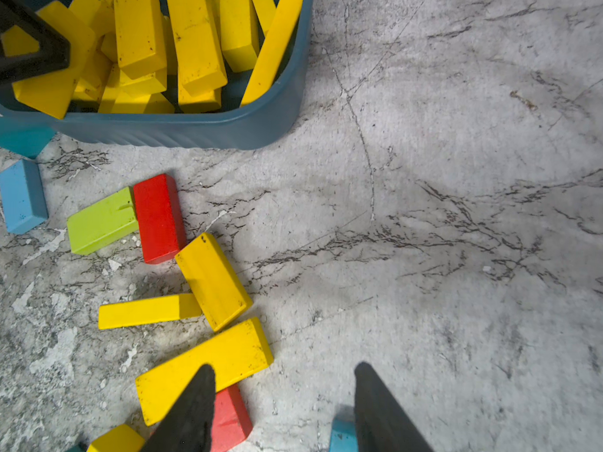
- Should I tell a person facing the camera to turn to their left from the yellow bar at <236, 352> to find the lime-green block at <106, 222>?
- no
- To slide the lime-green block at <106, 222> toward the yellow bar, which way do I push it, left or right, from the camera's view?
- right
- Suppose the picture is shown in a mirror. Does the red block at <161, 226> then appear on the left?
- no
